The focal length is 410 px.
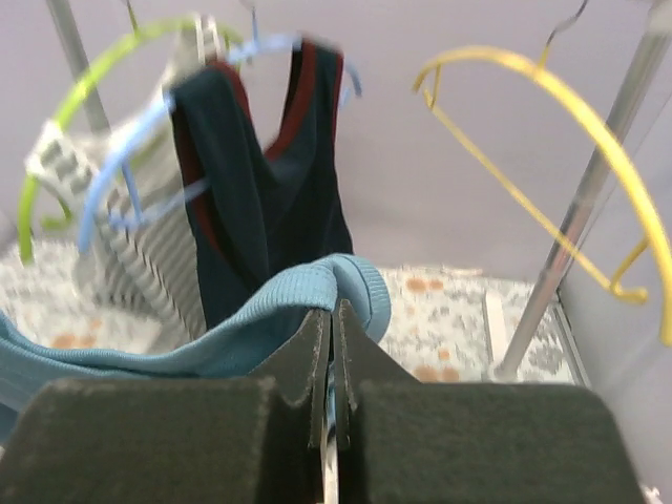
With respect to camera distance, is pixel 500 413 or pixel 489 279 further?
pixel 489 279

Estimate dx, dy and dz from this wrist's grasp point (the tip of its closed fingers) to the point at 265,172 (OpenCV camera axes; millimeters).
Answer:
(-69, -101, 255)

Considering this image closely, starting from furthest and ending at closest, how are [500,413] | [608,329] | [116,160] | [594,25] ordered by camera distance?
[608,329] → [594,25] → [116,160] → [500,413]

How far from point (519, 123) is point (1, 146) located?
3.040ft

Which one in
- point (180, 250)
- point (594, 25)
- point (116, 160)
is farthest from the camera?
point (594, 25)

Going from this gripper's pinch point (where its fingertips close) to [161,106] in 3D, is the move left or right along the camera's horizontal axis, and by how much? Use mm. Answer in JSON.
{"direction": "left", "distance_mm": 136}

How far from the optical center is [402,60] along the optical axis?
2.042ft

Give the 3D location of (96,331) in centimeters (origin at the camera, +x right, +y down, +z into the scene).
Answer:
(-41.7, 13.0, 71.0)

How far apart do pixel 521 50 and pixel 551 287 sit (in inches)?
13.86

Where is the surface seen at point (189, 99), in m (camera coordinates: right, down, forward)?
(-0.118, -0.126, 0.329)

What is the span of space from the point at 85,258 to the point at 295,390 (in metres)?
0.413

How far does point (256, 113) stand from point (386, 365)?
67.0 cm

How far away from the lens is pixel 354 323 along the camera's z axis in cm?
11.6

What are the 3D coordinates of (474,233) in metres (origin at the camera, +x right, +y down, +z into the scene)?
(0.273, -0.046, 0.819)

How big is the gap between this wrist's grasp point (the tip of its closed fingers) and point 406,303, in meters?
0.650

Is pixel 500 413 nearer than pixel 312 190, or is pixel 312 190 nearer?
pixel 500 413

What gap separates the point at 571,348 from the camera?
0.740 m

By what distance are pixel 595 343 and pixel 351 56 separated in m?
0.635

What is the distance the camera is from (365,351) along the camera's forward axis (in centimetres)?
9.5

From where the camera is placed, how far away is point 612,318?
67.1 cm

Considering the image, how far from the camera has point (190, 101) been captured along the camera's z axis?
330 mm

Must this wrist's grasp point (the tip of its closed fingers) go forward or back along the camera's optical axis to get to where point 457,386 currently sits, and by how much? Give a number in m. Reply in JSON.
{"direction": "back", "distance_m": 0.115}

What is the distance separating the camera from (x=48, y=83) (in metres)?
0.672

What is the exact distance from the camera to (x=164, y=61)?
0.634 m

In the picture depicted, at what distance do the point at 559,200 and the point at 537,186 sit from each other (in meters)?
0.054

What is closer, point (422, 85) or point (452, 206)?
point (422, 85)

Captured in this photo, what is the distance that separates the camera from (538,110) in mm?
647
